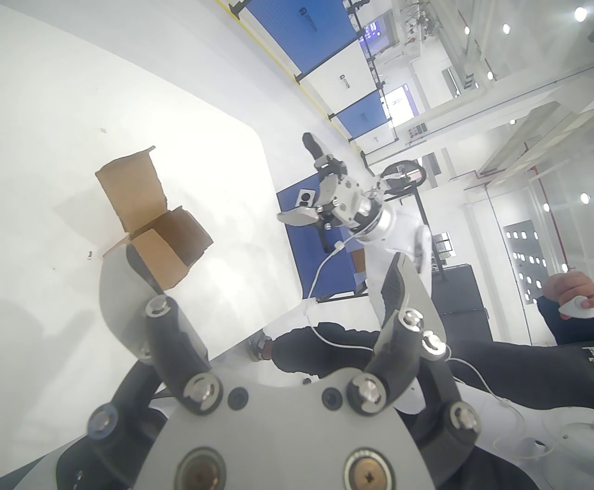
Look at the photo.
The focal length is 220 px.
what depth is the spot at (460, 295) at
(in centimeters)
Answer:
393.9 cm
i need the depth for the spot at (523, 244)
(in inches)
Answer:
201.3 in
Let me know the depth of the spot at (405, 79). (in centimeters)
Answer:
504.1 cm
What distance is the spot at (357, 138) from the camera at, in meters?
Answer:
5.405 m
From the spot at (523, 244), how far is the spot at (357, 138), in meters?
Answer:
4.906 m
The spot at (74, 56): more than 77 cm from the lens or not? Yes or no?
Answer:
no
